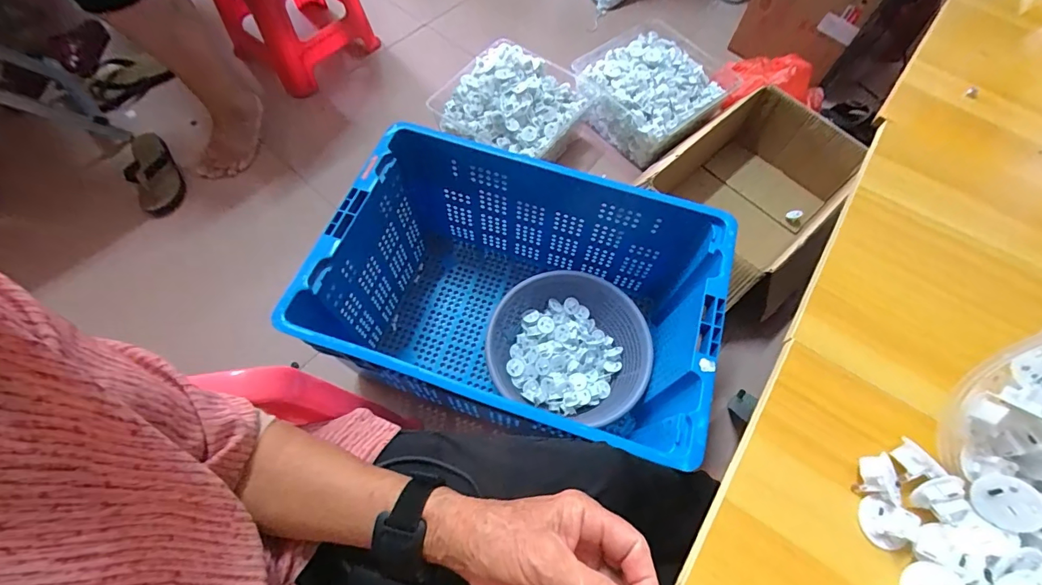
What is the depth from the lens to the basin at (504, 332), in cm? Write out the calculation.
Opposite edges: (484, 348), (654, 349)
Physical span parallel to the image plane ≈ 32.6 cm
Span in pixels = √((654 − 484)² + (349 − 348)²) = 170 px
Focal length ≈ 440 px
Distance = focal length × physical span / span in pixels = 440 × 32.6 / 170 = 84.4 cm
